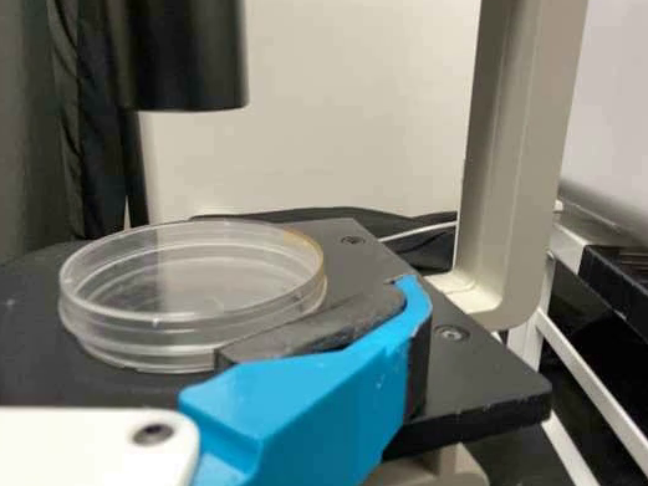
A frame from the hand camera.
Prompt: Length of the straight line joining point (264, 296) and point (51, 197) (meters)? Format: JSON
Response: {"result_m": 0.787}

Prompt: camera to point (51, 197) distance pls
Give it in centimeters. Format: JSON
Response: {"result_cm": 87.1}

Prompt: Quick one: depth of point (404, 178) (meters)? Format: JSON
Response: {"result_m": 1.011}

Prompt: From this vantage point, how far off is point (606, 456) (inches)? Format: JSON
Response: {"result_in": 15.7}

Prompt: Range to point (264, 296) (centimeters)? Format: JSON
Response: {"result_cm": 19.6}

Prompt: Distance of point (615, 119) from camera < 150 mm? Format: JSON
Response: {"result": false}

